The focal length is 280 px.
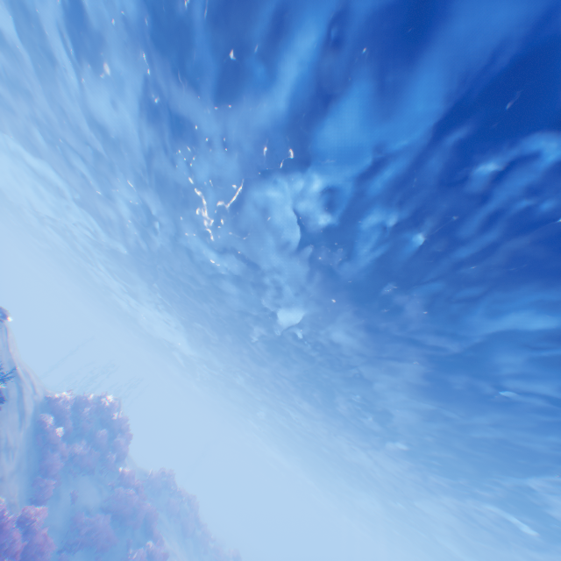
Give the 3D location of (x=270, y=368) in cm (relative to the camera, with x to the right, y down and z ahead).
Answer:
(-82, 717, 2284)

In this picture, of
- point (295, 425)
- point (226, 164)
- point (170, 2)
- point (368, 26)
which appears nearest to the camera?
point (368, 26)

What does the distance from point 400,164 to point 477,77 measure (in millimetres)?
2197

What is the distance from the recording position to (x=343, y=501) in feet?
147

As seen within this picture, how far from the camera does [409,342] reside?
11719 mm

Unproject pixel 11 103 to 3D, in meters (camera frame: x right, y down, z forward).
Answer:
(-16.31, -10.72, 17.03)

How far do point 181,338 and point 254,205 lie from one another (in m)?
25.2

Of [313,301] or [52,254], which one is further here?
[52,254]

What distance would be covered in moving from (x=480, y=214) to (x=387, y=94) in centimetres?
376

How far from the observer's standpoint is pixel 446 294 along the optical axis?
9.24 m

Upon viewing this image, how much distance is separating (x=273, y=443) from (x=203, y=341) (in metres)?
26.3

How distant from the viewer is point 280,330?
17.5 metres

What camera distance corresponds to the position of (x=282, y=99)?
26.1 ft

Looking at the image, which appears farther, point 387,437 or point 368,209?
point 387,437

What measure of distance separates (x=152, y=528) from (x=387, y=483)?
21197mm

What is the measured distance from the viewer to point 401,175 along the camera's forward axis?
24.8 ft

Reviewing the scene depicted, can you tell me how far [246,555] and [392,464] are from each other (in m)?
30.9

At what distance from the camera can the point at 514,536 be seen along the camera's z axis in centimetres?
1859

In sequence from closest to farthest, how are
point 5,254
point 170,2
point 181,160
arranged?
point 170,2
point 181,160
point 5,254

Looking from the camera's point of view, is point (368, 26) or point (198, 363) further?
point (198, 363)

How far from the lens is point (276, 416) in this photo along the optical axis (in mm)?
32125

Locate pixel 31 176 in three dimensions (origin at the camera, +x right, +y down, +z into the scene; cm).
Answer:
(-2099, -877, 2369)

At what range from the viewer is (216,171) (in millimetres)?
11273
